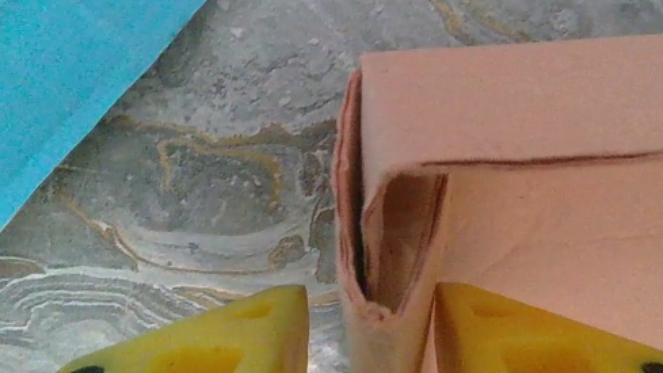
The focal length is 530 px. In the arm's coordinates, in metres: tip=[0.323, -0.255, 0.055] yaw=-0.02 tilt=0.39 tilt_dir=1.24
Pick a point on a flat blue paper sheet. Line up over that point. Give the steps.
Flat blue paper sheet: pixel (16, 31)
Where the gripper would land: (350, 246)
Offset right in the picture ≈ -0.063 m
Offset up in the picture ≈ 0.050 m
Picture right, in the arm's axes = (cos(yaw), sin(yaw)) = (cos(-0.02), sin(-0.02)) = (1.000, -0.020)
Picture up, in the arm's axes = (-sin(yaw), cos(yaw)) = (0.020, 1.000)
Move = offset right · picture right + offset up · picture up = -0.063 · (1.000, -0.020) + 0.050 · (0.020, 1.000) = (-0.062, 0.051) m
New position = tip + move = (0.323, -0.255) + (-0.062, 0.051) = (0.261, -0.204) m
Distance to move = √((-0.062)² + 0.051²) = 0.080 m
Lined up before the move (within 0.02 m)? 0.080 ≥ 0.02, so no
